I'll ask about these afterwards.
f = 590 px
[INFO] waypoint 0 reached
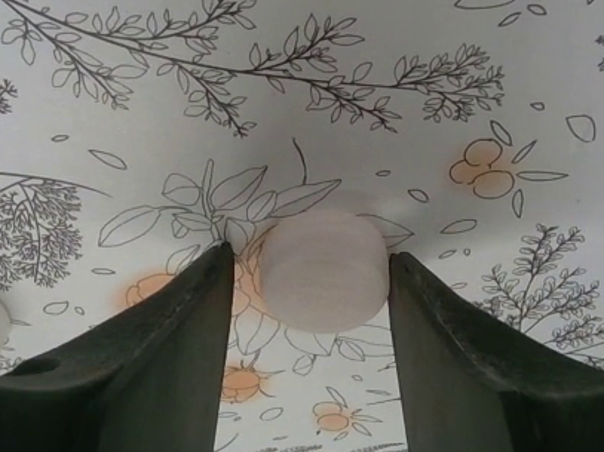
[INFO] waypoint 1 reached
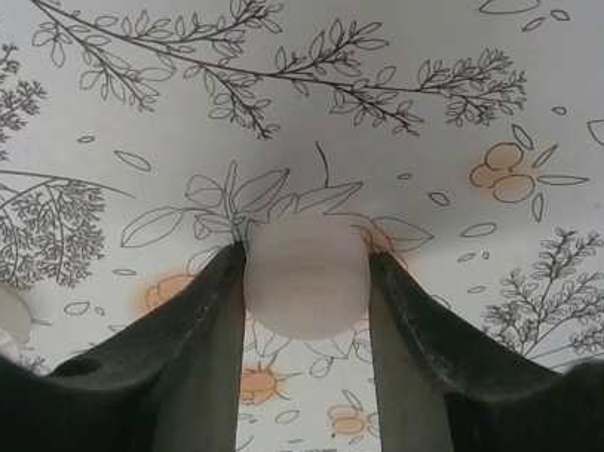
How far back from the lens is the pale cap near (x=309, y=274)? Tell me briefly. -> 14.1cm.
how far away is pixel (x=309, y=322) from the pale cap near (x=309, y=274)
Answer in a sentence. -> I'd say 1.5cm.
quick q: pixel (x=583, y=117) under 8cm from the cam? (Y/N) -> N
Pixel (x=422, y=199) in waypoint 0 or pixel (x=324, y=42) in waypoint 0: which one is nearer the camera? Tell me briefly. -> Pixel (x=324, y=42) in waypoint 0.
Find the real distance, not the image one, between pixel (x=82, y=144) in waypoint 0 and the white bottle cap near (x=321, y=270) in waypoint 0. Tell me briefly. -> 6.2cm
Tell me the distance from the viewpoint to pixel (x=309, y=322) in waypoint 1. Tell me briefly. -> Somewhere near 14.9cm.
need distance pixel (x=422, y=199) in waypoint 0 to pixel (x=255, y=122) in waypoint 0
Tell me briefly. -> Close to 4.4cm.
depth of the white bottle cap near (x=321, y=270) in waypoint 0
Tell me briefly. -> Approximately 14.2cm.
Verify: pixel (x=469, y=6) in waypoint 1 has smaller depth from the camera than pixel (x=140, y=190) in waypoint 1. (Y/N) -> Y
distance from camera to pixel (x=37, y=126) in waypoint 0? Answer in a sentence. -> The depth is 12.8cm.
